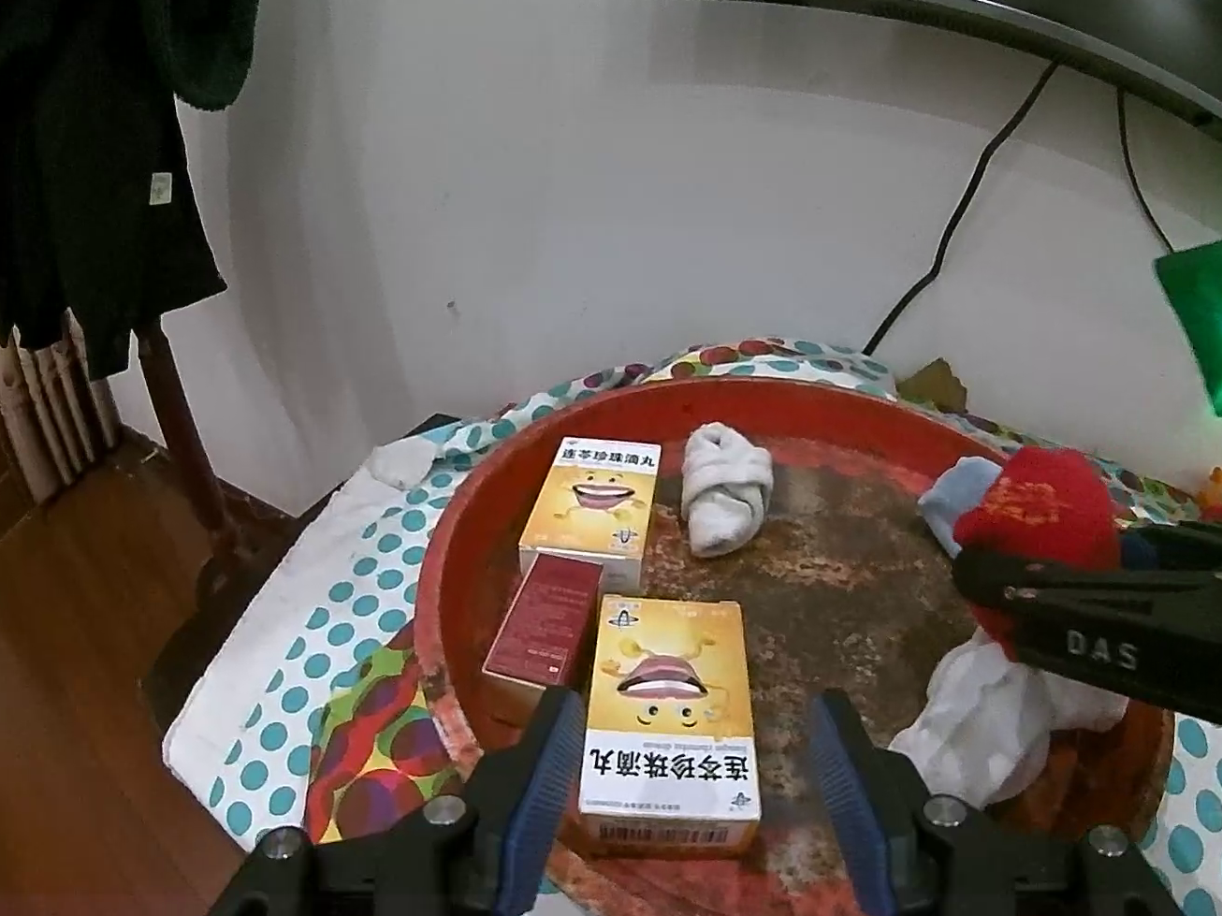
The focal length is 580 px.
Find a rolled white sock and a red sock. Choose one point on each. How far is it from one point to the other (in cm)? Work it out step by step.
Rolled white sock: at (727, 501), depth ≈ 25.8 cm
Red sock: at (1045, 505), depth ≈ 16.9 cm
Difference in the image plane ≈ 10.5 cm
Depth difference = 25.8 - 16.9 = 8.9 cm
Total distance = √(difference in the image plane² + depth difference²) = √(10.5² + 8.9²) = 13.8 cm
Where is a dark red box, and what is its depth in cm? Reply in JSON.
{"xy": [543, 619], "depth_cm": 19.1}
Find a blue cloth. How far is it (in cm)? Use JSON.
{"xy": [955, 493], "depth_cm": 27.3}
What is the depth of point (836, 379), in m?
0.381
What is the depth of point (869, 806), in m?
0.077
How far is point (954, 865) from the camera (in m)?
0.062
